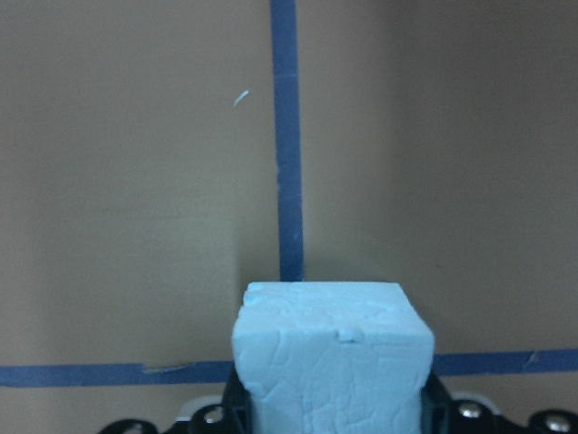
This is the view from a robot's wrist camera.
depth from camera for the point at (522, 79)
166 millimeters
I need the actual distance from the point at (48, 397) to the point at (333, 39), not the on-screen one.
192 millimeters
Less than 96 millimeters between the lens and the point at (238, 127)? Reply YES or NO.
NO
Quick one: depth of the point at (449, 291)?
177 millimeters
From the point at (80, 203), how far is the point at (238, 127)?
72 millimeters
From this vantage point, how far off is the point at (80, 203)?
175 millimeters
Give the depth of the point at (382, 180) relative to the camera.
172 millimeters
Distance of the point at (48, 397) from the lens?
185 millimeters
